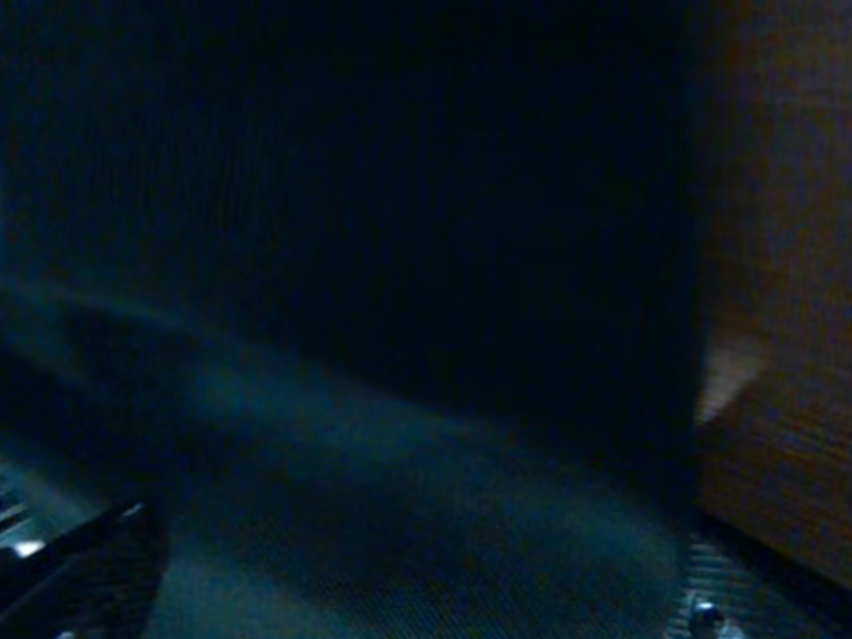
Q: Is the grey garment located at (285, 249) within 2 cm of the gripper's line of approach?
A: no
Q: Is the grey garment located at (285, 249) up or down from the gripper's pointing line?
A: You'd move up.
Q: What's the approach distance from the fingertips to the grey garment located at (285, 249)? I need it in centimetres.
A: 3.7 cm along the approach axis.
